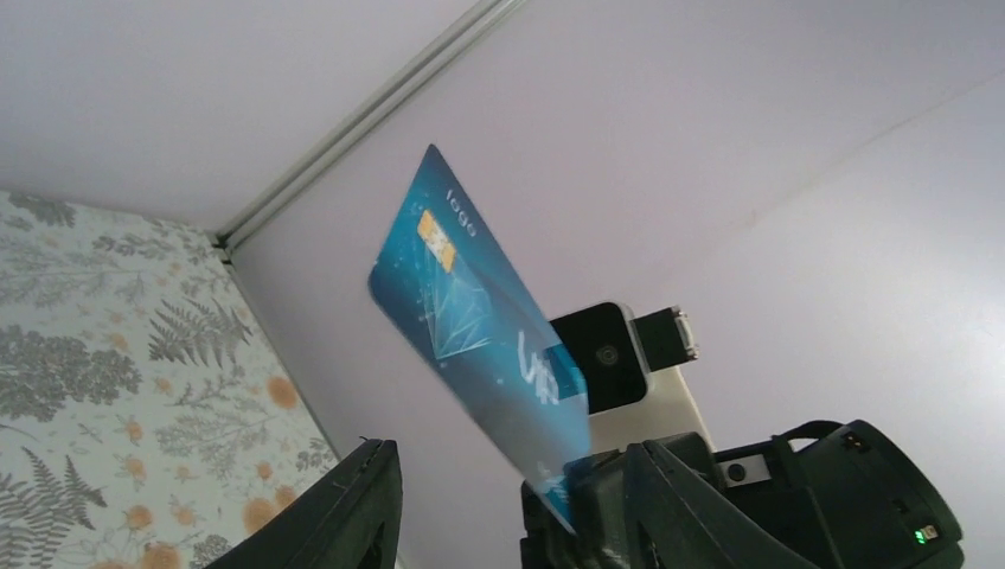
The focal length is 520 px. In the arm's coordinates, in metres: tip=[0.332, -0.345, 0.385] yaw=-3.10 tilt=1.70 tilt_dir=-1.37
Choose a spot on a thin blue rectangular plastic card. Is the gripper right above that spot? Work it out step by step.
Thin blue rectangular plastic card: pixel (474, 345)
Going straight down, the gripper lands at: (514, 468)
Error right in the picture ≈ -0.022 m
Error up in the picture ≈ 0.006 m
Picture right, in the arm's axes = (cos(yaw), sin(yaw)) = (cos(-3.10), sin(-3.10)) = (-0.999, -0.042)
Picture up, in the arm's axes = (-sin(yaw), cos(yaw)) = (0.042, -0.999)
Move = error right × picture right + error up × picture up = -0.022 × (-0.999, -0.042) + 0.006 × (0.042, -0.999) = (0.022, -0.005) m
Target = tip + move = (0.332, -0.345) + (0.022, -0.005) = (0.354, -0.350) m
Length of the move = √(0.022² + (-0.005)²) = 0.023 m
Lined up (within 0.02 m)? 0.023 ≥ 0.02, so no
